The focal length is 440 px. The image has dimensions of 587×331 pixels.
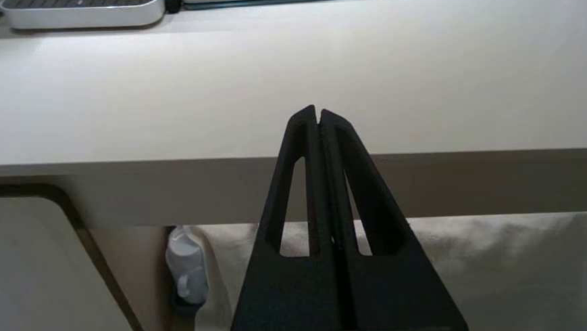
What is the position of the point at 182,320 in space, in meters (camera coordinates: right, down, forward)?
(-0.193, 0.265, 0.761)

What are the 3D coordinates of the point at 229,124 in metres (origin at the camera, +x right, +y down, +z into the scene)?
(-0.059, -0.037, 0.395)

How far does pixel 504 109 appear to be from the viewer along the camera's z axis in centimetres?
40.9

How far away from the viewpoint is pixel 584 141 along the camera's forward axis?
38.2 centimetres

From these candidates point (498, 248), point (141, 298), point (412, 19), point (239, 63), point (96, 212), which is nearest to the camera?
point (96, 212)

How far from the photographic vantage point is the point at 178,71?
0.45m

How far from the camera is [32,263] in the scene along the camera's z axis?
0.46 meters

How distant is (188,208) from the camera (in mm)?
414

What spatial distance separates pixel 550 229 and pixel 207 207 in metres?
0.54

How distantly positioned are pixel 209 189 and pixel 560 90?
349mm

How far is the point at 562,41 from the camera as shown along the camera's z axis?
49.5 cm

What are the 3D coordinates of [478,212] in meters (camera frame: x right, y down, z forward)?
(0.179, 0.045, 0.435)

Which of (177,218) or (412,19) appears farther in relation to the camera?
(412,19)

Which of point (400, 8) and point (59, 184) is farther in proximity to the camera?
point (400, 8)

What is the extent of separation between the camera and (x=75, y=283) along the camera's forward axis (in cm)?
48.9

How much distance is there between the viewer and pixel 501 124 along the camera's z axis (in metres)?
0.40

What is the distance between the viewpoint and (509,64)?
46.3 cm

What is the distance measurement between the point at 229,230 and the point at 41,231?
0.31 metres

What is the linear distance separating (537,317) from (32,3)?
86.3cm

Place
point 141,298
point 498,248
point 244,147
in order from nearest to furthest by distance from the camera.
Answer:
1. point 244,147
2. point 141,298
3. point 498,248

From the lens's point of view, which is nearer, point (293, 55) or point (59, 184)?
point (59, 184)

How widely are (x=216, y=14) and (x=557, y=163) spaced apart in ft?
1.32

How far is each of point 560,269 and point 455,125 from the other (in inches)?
17.98
